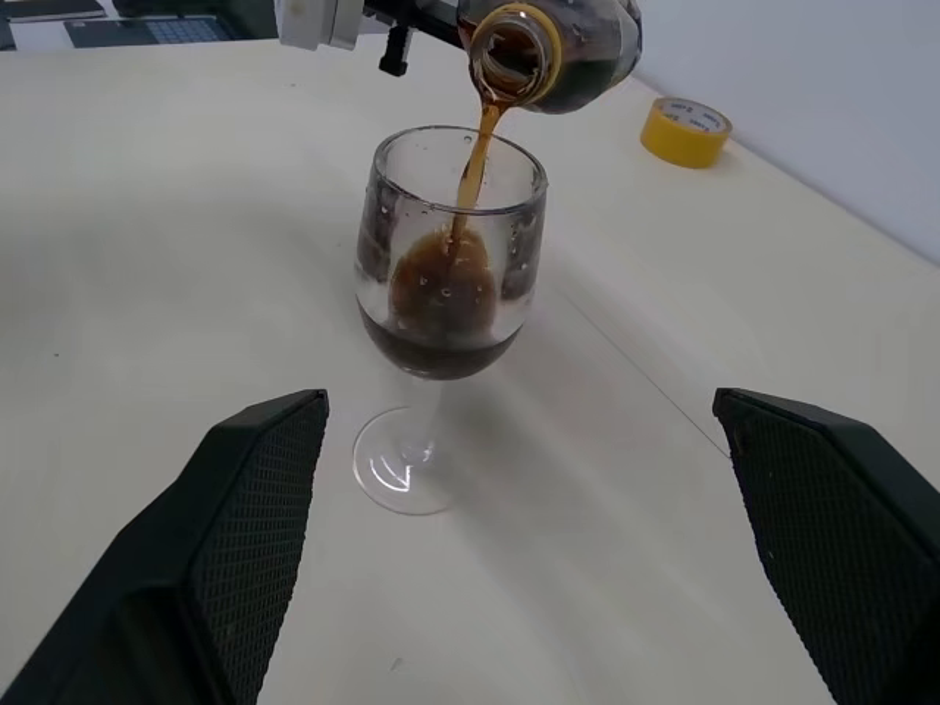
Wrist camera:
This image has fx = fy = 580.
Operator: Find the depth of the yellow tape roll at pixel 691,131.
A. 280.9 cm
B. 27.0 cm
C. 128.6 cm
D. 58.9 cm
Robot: D. 58.9 cm
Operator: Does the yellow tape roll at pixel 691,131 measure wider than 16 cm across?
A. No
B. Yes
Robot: A. No
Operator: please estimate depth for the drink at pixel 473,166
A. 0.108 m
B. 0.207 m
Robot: B. 0.207 m
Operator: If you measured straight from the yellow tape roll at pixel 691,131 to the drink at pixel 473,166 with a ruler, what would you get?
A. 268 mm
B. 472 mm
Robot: B. 472 mm
